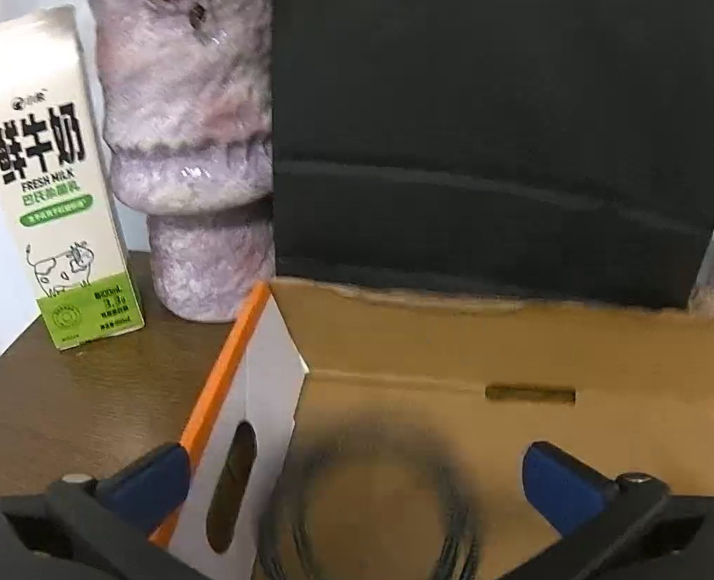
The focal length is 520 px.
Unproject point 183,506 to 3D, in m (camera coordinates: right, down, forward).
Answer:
(-0.064, 0.079, 0.173)

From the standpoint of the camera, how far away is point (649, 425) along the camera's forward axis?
28.3 cm

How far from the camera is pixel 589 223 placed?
0.264m

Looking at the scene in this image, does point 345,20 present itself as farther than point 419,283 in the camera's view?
No

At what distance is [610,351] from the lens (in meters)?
0.284

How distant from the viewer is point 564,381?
302 mm

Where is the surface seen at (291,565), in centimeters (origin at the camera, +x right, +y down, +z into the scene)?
(-3.0, 12.6, 21.5)

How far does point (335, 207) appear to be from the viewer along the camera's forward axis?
0.977 ft

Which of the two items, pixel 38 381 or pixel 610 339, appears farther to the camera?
pixel 38 381

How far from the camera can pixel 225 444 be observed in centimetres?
21.3

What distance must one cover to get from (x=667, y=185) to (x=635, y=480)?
20.3 cm

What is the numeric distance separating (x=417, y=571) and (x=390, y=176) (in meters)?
0.203

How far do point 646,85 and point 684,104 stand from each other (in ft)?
0.075

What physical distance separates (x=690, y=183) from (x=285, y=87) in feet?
0.731

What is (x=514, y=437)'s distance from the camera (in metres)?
0.282

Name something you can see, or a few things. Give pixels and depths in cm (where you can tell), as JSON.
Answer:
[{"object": "open cardboard box", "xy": [535, 342], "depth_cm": 28.7}, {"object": "coiled black cable", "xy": [374, 510]}, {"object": "milk carton", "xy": [59, 188], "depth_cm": 28.8}, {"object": "purple vase", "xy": [192, 146], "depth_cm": 28.4}]

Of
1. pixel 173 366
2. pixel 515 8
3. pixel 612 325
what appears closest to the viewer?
pixel 515 8

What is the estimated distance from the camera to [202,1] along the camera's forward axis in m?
0.241
